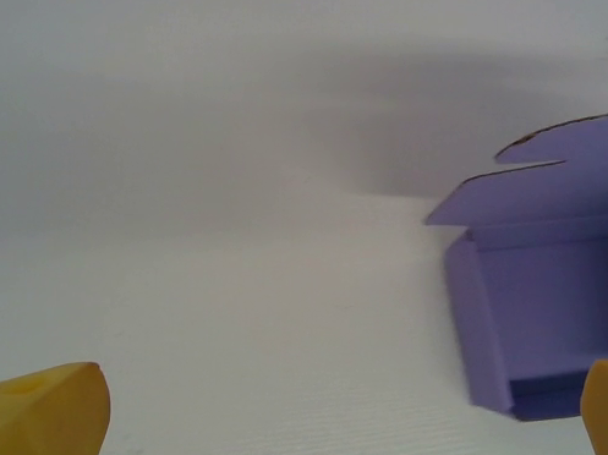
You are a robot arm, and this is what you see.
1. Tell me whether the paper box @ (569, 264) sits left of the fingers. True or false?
false
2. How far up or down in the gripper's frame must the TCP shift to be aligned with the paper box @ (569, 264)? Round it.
Shift 0.13 m down.
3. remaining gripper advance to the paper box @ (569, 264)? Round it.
Roughly 0.24 m ahead of the tips.
